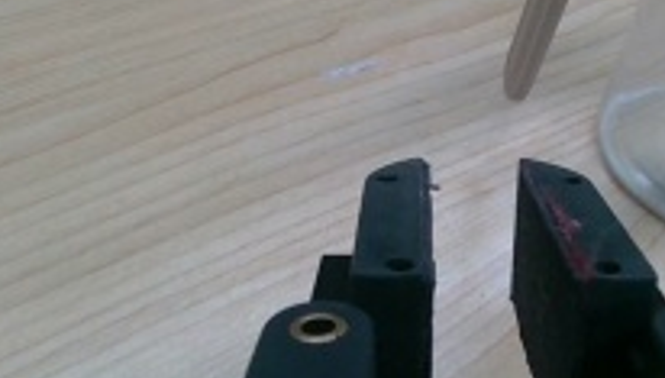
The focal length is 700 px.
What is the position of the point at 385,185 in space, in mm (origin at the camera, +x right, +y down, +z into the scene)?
(7, 0, 95)

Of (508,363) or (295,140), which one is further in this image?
(295,140)

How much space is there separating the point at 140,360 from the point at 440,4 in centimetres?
16.3

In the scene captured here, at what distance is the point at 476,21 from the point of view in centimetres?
24.2

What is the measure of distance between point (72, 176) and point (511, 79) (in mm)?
112

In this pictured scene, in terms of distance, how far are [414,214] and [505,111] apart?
13.0cm

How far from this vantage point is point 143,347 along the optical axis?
146 millimetres

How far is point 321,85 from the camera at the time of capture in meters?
0.211

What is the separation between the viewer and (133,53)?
0.709 ft

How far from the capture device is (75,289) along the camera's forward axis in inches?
6.12

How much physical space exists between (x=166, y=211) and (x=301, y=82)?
62 mm

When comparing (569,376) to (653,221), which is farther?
(653,221)

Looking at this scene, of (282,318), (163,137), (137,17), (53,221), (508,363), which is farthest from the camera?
(137,17)

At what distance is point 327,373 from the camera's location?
65mm

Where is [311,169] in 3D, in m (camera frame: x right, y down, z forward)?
(-0.005, -0.005, 0.185)

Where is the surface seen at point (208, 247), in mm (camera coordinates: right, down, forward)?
(-28, 13, 165)

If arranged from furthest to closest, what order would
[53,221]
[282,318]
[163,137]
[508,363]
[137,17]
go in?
[137,17] > [163,137] > [53,221] > [508,363] > [282,318]

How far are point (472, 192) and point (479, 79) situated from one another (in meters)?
0.051

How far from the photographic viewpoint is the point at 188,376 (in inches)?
5.59

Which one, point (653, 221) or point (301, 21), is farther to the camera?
point (301, 21)

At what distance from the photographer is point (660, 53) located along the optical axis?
0.531 feet

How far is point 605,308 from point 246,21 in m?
0.183

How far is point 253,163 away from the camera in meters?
0.185
